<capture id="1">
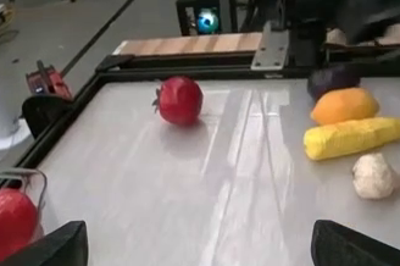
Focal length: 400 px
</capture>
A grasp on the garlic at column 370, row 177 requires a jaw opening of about 1.8 in.
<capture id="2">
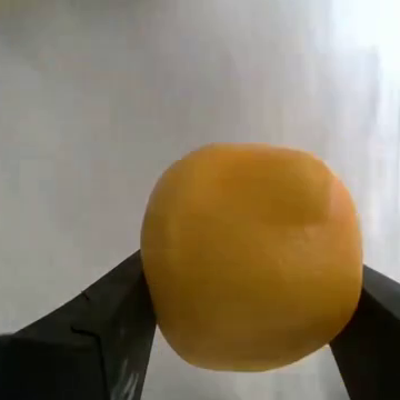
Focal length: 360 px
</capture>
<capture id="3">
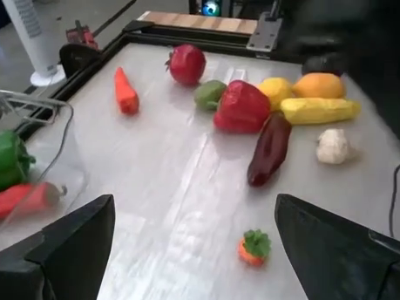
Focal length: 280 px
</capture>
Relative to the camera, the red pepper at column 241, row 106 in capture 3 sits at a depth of 15.3 in.
